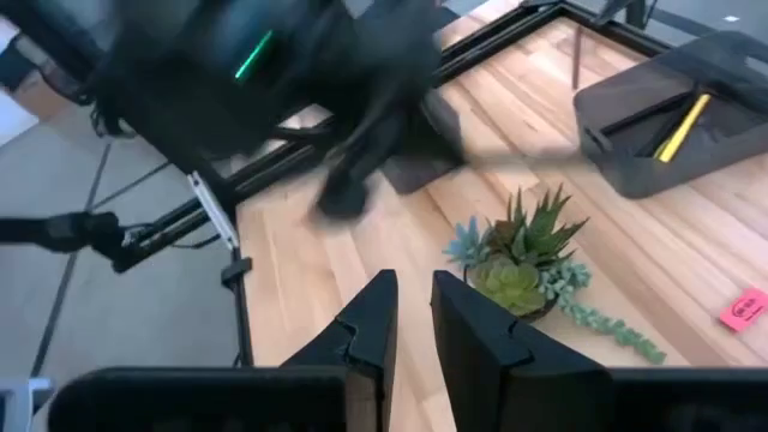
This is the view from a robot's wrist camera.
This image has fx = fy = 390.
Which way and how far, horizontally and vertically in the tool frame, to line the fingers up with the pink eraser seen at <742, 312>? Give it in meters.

The sideways and vertical offset from the gripper's axis to the pink eraser seen at <742, 312> is 0.327 m to the right and 0.152 m down.

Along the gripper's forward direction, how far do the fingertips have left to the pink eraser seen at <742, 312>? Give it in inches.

I'd say 8.3 in.

